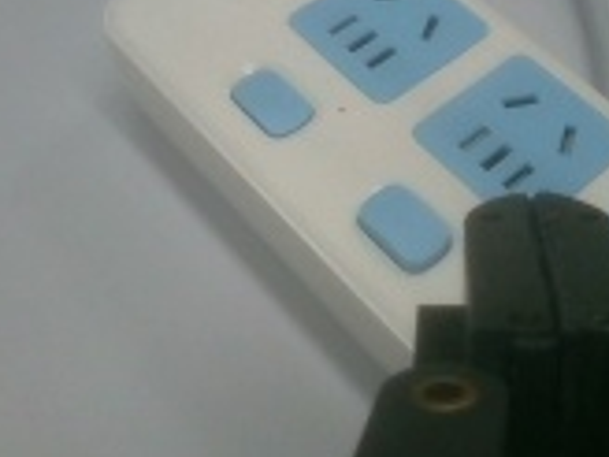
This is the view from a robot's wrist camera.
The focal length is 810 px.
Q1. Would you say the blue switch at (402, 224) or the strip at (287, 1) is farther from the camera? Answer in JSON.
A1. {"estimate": "strip"}

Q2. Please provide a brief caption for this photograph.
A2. Robot gripper near a power strip

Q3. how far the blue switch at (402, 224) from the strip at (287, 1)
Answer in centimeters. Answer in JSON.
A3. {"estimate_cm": 6.6}

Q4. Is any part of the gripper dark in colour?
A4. Yes, the visible part of the gripper is dark.

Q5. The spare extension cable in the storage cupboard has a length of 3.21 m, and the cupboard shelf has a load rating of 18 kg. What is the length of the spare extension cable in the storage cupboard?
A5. The spare extension cable has a length of 3.21 m.

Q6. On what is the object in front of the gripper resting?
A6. It is resting on a plain, light grey surface.

